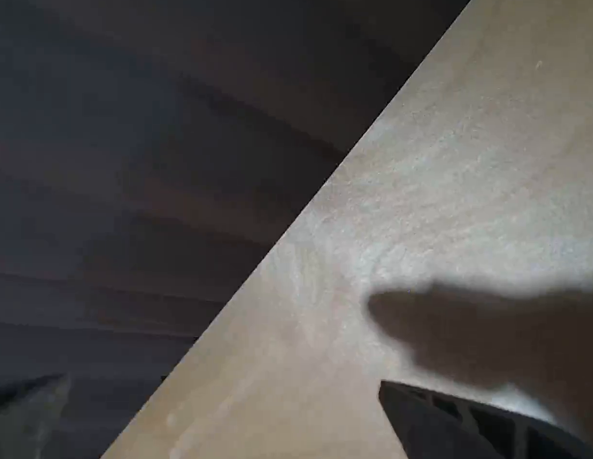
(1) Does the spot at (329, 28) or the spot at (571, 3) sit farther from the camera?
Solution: The spot at (329, 28)
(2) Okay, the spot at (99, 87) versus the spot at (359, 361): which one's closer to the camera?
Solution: The spot at (359, 361)
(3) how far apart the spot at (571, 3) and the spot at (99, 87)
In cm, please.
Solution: Around 65.1 centimeters
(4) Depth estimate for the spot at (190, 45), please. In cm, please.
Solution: Around 71.9 centimeters
